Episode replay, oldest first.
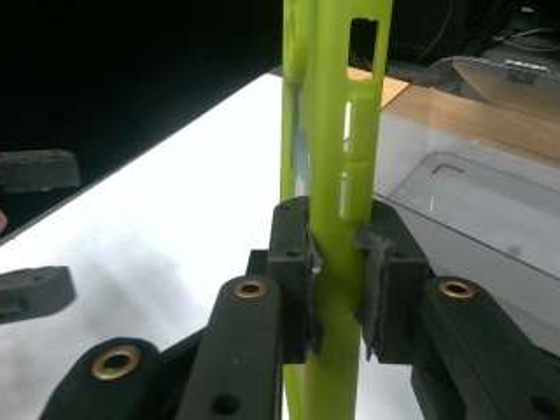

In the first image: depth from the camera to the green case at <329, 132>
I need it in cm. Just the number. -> 8.1
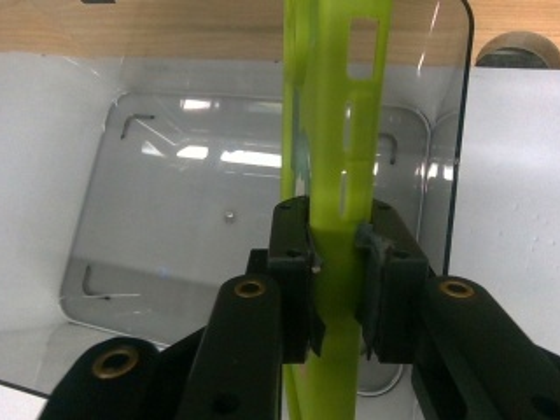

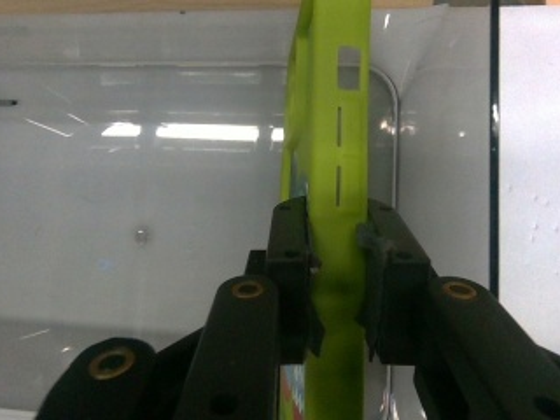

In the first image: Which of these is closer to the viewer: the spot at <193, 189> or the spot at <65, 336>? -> spot at <65, 336>
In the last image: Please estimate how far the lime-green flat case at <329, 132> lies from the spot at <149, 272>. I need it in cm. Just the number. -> 12.0
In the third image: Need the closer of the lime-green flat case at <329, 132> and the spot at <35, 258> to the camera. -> lime-green flat case at <329, 132>
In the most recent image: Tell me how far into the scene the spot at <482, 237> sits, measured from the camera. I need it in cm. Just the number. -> 15.6
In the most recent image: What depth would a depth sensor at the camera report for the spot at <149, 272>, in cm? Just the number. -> 17.3
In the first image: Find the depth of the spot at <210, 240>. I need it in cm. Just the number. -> 35.1
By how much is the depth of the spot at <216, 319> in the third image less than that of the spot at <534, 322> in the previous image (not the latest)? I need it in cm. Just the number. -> 12.1
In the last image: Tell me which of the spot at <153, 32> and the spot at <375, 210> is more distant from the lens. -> spot at <153, 32>
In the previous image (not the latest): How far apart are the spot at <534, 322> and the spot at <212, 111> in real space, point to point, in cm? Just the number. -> 22.4
